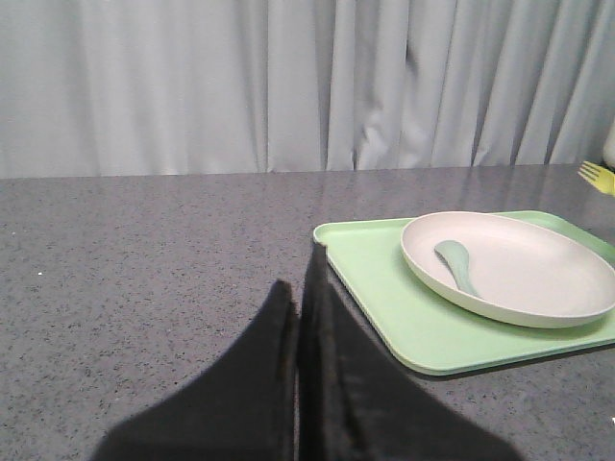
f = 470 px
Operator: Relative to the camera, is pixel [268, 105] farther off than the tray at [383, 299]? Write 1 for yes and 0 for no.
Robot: 1
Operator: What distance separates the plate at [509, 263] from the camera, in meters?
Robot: I'd estimate 0.558 meters.
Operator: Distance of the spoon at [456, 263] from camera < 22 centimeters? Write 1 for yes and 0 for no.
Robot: 0
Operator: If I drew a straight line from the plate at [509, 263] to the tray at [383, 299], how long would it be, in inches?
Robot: It comes to 7.3 inches.
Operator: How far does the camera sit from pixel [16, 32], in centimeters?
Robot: 61.5 centimeters from the camera.
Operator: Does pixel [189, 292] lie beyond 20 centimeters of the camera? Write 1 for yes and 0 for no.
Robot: 1
